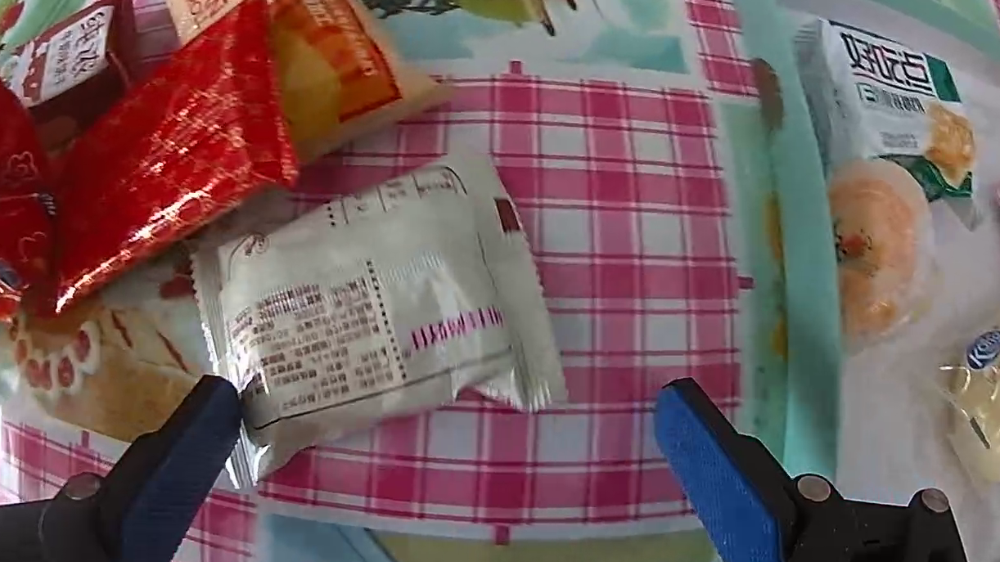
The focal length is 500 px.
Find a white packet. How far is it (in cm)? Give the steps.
Position in the image: (370, 302)
Opposite edges: (343, 197), (405, 413)
Span in pixels = sqrt((405 - 343)^2 + (413 - 197)^2) = 225 px
Real span: about 5.2 cm
Depth = focal length * real span / span in pixels = 500 * 5.2 / 225 = 11.6 cm
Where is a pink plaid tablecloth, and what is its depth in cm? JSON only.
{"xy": [598, 180], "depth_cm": 13.2}
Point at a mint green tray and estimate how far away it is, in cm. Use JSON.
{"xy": [813, 311], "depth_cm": 9.7}
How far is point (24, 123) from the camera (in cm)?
11.0
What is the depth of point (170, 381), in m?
0.121
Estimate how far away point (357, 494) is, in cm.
11.0
